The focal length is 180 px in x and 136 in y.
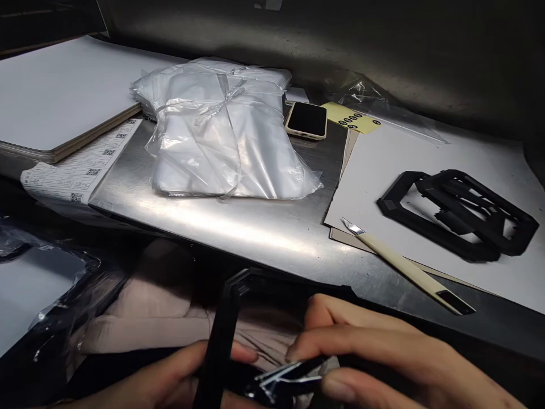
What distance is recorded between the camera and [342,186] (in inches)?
12.10

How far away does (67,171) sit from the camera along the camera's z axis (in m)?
0.161

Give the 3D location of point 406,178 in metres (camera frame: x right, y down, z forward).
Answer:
(0.191, -0.054, 0.342)

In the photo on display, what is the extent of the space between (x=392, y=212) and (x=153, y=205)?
309mm

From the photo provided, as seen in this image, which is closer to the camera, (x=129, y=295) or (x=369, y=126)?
(x=129, y=295)

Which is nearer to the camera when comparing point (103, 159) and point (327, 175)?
point (103, 159)

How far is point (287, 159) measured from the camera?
0.279m

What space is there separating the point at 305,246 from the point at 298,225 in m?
0.033

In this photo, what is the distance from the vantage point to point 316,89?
19.04 inches

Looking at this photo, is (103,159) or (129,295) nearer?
(103,159)

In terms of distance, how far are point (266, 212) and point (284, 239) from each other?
47 mm

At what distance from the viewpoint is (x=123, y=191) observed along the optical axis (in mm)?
182

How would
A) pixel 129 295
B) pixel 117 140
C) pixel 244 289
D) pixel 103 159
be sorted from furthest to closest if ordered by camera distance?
pixel 129 295 > pixel 117 140 > pixel 103 159 > pixel 244 289

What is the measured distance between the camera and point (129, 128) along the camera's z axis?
239 millimetres

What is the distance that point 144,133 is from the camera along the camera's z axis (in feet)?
0.802

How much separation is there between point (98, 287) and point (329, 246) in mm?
383

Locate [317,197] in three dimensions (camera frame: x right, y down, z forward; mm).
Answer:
(58, -14, 283)

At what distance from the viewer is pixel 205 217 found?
20.4 centimetres

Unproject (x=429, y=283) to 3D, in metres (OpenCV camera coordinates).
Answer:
(0.157, 0.111, 0.251)

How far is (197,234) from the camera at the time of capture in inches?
7.45

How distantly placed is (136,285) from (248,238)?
13.26 inches

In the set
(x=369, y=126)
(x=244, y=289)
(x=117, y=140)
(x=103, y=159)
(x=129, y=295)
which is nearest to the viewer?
(x=244, y=289)

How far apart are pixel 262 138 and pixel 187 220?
19.6 cm
